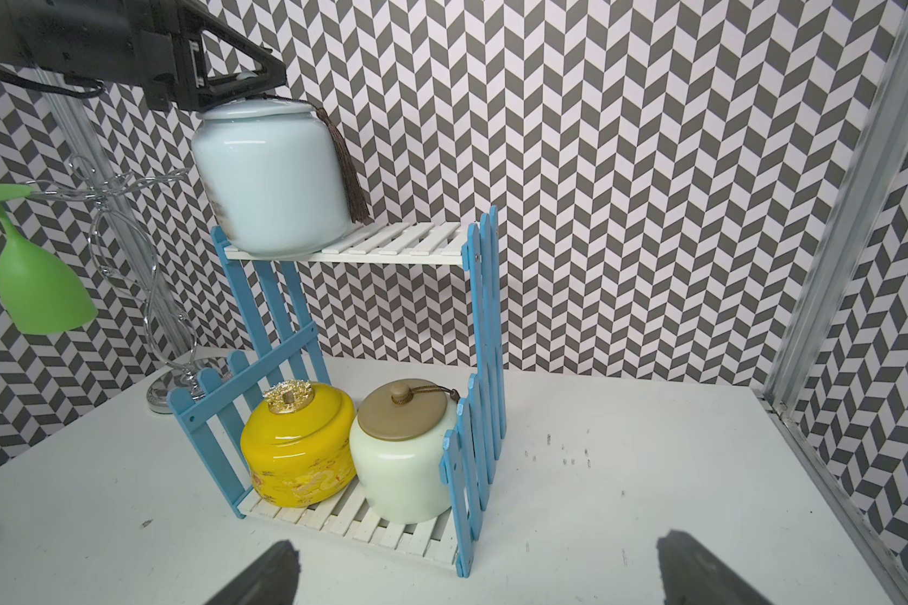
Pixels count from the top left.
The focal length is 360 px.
Tool tip up/down in camera frame to the pale blue canister at (261, 145) = up
the tan lid at (399, 413) forward separation from the gripper tips along the gripper's axis (centimetres) = 24.7
the tan lid at (399, 413) lateral displacement from the fingertips (centimetres; positive means right) = -6.2
the pale blue canister at (261, 145) along-axis offset from the jaw tips (centimetres) = 28.4
gripper tip distance to the glossy yellow canister at (297, 428) (centimetres) = 34.8
